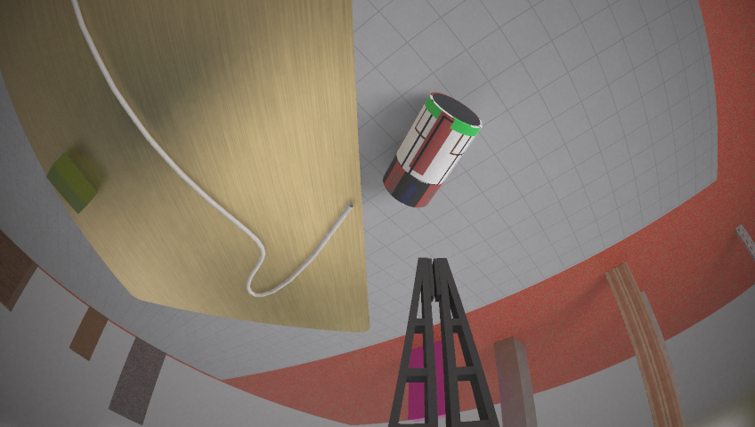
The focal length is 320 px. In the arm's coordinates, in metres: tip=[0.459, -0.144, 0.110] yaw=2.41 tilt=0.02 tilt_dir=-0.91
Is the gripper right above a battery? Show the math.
Battery: at (431, 149)
Going straight down, the gripper lands at: (423, 167)
Gap right in the picture ≈ 0.003 m
Gap up in the picture ≈ 0.011 m
Picture right, in the arm's axes = (cos(yaw), sin(yaw)) = (cos(2.41), sin(2.41)) = (-0.744, 0.668)
Picture up, in the arm's axes = (-sin(yaw), cos(yaw)) = (-0.668, -0.744)
Move = gap right × picture right + gap up × picture up = 0.003 × (-0.744, 0.668) + 0.011 × (-0.668, -0.744) = (-0.010, -0.006) m
Goal = tip + move = (0.459, -0.144) + (-0.010, -0.006) = (0.449, -0.150) m
Distance to move = √((-0.010)² + (-0.006)²) = 0.012 m
Lined up (within 0.02 m)? 0.012 < 0.02, so yes
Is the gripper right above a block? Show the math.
Block: at (71, 182)
Going straight down, the gripper lands at: (423, 167)
Gap right in the picture ≈ -0.324 m
Gap up in the picture ≈ -0.024 m
Picture right, in the arm's axes = (cos(yaw), sin(yaw)) = (cos(2.41), sin(2.41)) = (-0.744, 0.668)
Picture up, in the arm's axes = (-sin(yaw), cos(yaw)) = (-0.668, -0.744)
Move = gap right × picture right + gap up × picture up = -0.324 × (-0.744, 0.668) + (-0.024) × (-0.668, -0.744) = (0.257, -0.199) m
Goal = tip + move = (0.459, -0.144) + (0.257, -0.199) = (0.716, -0.343) m
Distance to move = √(0.257² + (-0.199)²) = 0.325 m
Lined up (within 0.02 m)? 0.325 ≥ 0.02, so no
